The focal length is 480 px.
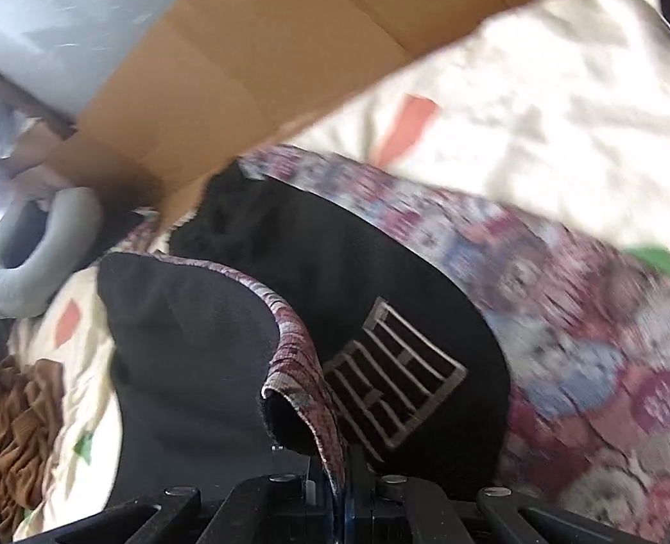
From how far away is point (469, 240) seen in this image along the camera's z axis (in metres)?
0.24

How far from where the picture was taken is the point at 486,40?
1.140 ft

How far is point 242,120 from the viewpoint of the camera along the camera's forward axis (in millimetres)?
603

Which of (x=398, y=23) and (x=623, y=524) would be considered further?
(x=398, y=23)

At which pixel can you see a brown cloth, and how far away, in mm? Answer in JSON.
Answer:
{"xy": [3, 428], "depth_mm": 562}

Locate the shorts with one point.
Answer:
[189,370]

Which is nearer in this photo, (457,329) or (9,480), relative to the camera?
(457,329)

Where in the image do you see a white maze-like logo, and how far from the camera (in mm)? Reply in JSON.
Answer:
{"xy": [395, 377], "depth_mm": 234}

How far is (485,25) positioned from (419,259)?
0.24 m

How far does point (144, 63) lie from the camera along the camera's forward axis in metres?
0.55

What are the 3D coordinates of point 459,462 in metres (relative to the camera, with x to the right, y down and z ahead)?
(0.053, 0.079, 0.186)

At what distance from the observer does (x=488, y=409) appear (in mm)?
191

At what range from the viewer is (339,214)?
0.34 meters

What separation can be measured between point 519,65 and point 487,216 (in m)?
0.15

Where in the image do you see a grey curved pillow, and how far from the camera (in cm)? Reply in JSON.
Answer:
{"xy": [22, 255], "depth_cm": 70.3}

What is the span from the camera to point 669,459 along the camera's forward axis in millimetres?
128

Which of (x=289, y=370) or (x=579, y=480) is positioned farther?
(x=579, y=480)

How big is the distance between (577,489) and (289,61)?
48.7 centimetres

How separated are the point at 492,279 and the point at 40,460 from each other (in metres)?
0.63

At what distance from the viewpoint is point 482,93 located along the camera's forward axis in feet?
1.05

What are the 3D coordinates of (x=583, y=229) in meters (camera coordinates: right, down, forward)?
(0.122, -0.025, 0.214)
